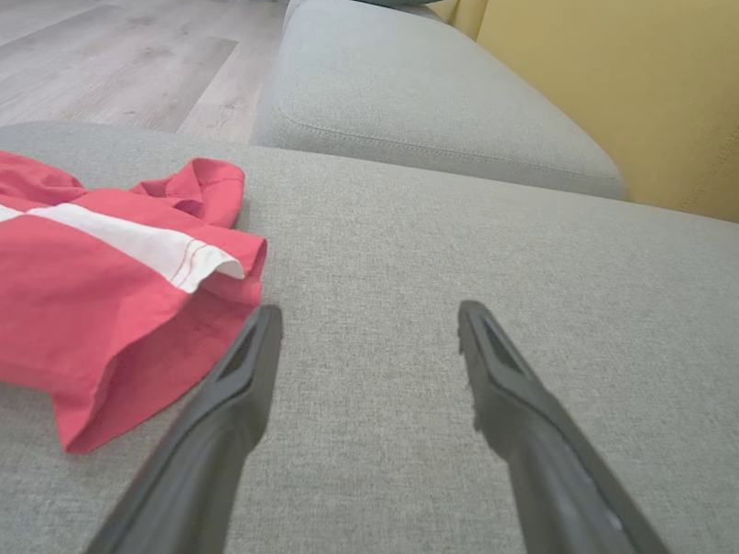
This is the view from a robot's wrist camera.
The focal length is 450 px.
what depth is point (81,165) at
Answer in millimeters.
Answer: about 316 mm
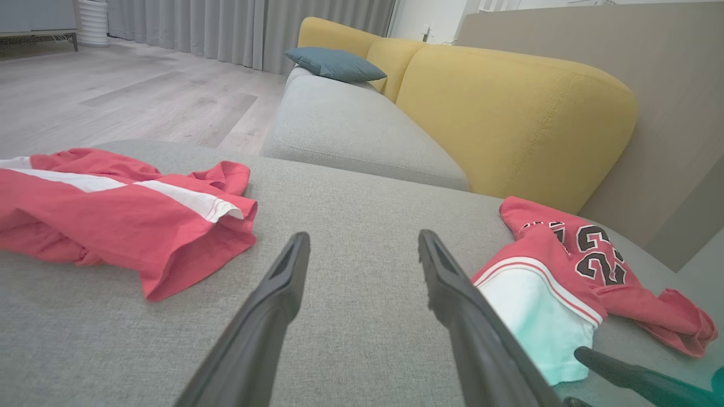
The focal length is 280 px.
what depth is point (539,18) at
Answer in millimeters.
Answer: about 1063 mm
